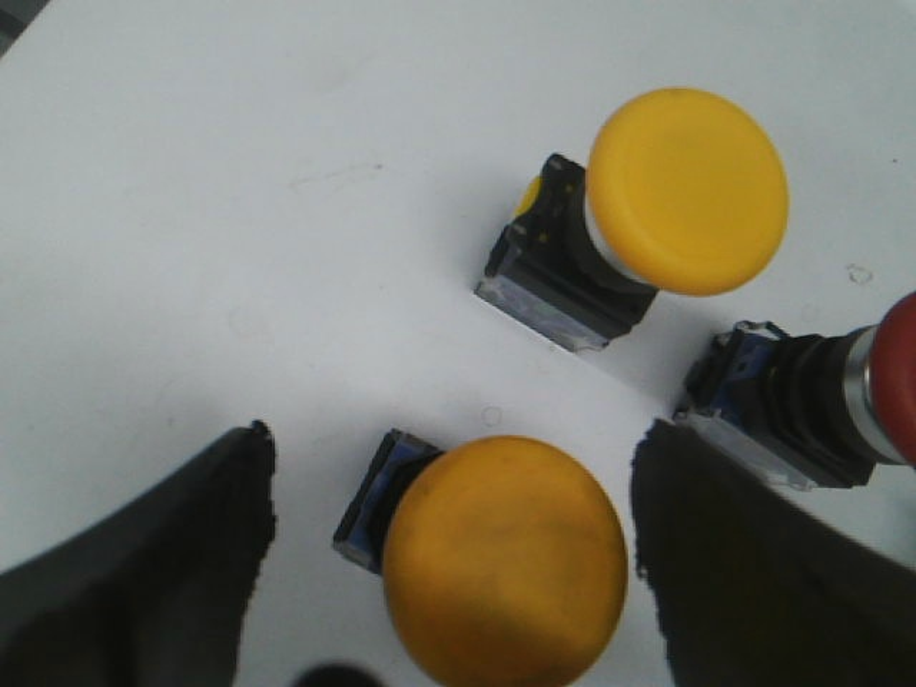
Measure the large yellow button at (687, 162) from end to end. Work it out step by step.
Physical span: about 3.8 cm
Edge pixels: (687, 89), (687, 294)
Apparent span = 294 - 89 = 205 px
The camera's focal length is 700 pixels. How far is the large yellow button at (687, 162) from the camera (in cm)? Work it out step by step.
Depth = focal length * physical span / apparent span = 700 * 3.8 / 205 = 13.0 cm
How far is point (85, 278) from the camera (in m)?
0.169
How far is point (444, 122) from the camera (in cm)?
19.8
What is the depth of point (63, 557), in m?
0.076
